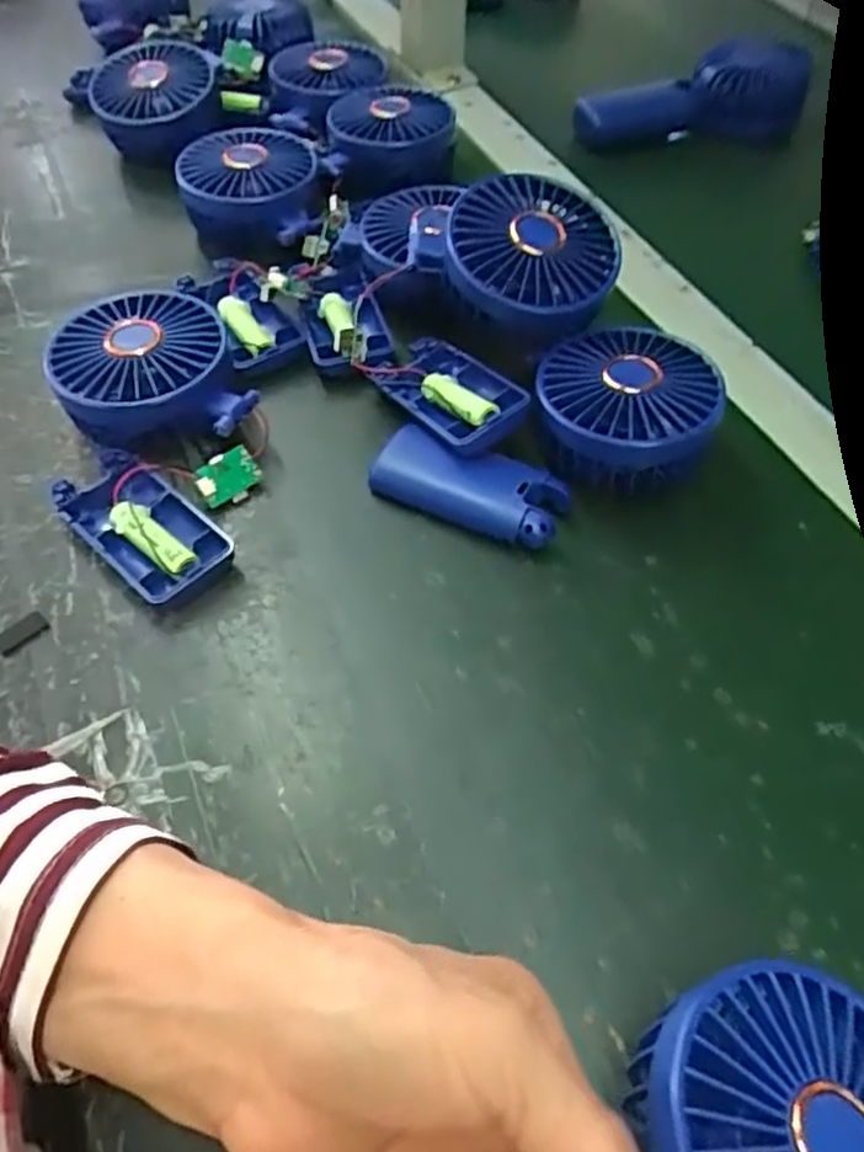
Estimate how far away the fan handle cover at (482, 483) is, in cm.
38.3
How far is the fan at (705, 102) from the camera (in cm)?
63.0
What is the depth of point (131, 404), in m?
0.366
